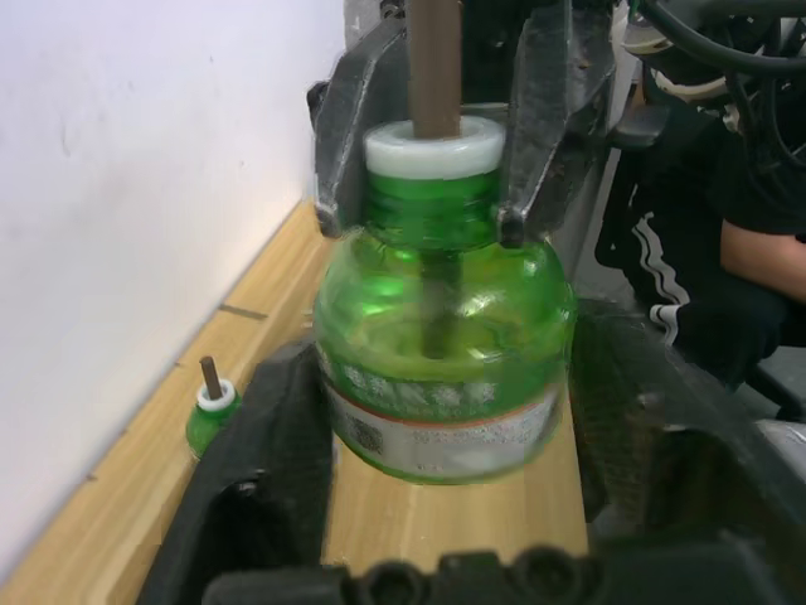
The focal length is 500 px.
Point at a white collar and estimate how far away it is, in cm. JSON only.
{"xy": [435, 150], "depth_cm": 6.3}
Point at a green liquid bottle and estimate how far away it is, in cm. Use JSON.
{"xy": [441, 366], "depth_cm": 7.3}
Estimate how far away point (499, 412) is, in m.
0.07
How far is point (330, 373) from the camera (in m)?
0.08
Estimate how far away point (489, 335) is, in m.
0.07
